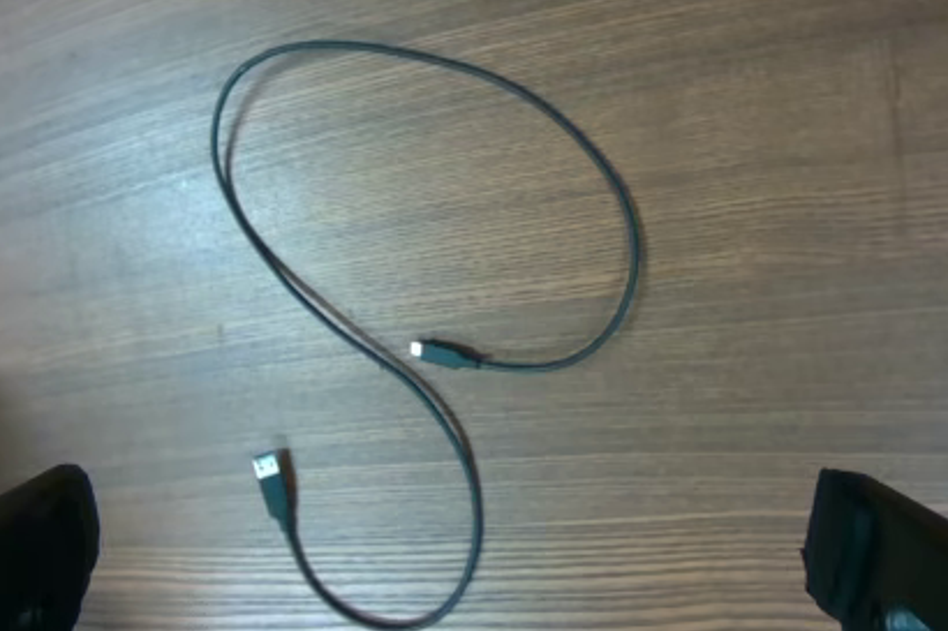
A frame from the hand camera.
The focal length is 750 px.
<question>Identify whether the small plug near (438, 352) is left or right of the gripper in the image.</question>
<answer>Left</answer>
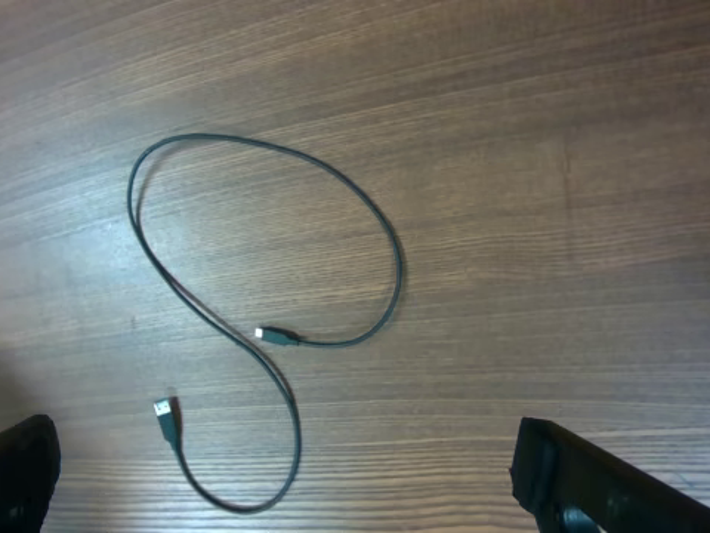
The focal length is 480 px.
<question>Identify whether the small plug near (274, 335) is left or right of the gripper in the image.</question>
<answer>Left</answer>
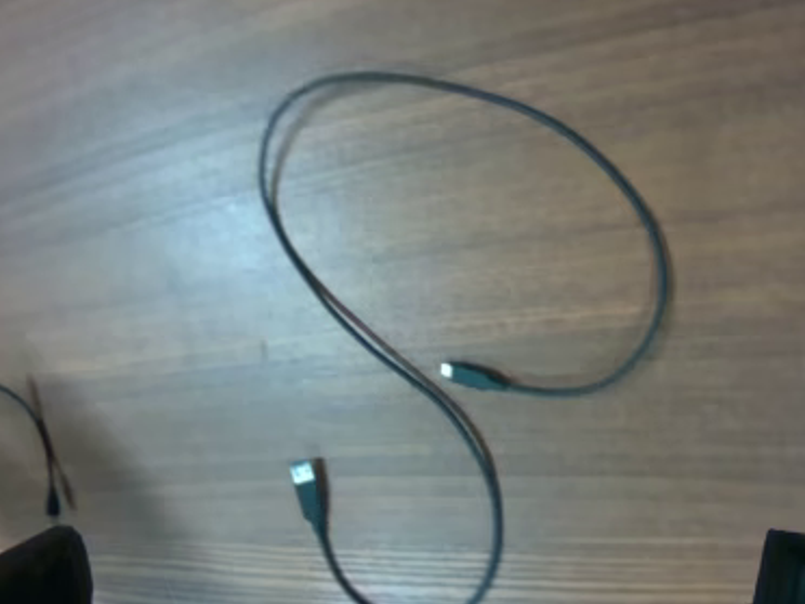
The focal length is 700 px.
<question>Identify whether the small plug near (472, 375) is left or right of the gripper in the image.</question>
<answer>Right</answer>
